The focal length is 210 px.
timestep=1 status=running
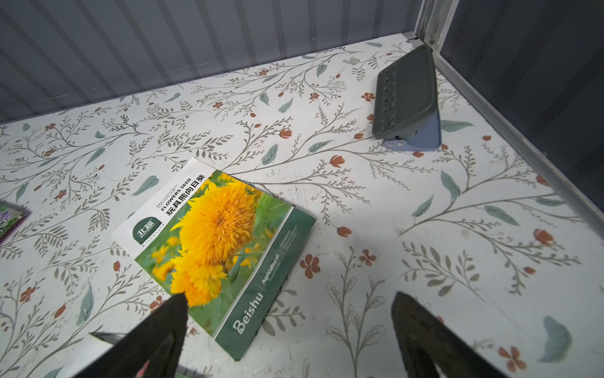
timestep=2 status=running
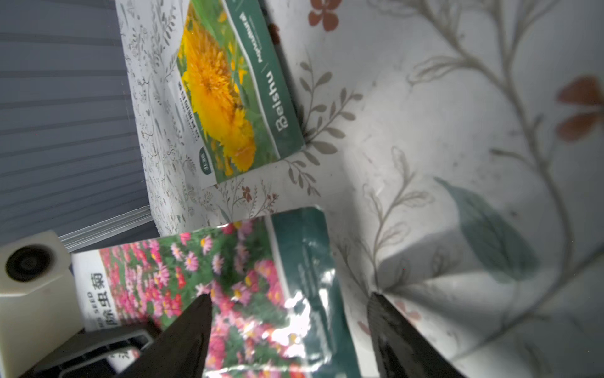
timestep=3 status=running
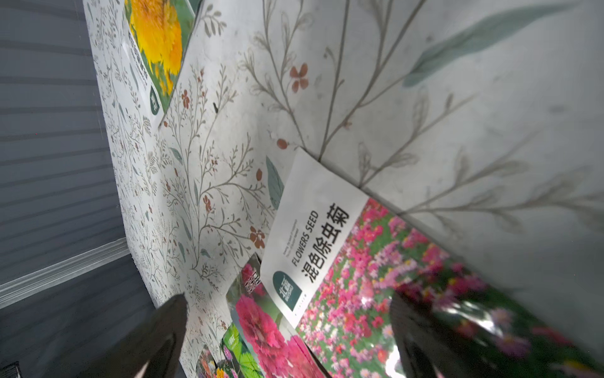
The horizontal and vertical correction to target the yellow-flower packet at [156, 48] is 5.0 inches left and 4.2 inches up.
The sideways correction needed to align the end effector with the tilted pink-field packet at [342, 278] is 1.0 inches right.
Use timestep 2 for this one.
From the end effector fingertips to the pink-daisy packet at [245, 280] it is 1.3 inches.
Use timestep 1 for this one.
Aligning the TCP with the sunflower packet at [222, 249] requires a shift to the left.
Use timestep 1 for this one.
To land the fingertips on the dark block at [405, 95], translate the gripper 4.6 inches right, 2.7 inches up and 6.9 inches forward.
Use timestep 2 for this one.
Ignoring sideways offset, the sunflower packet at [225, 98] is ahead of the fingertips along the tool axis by 3.8 inches.
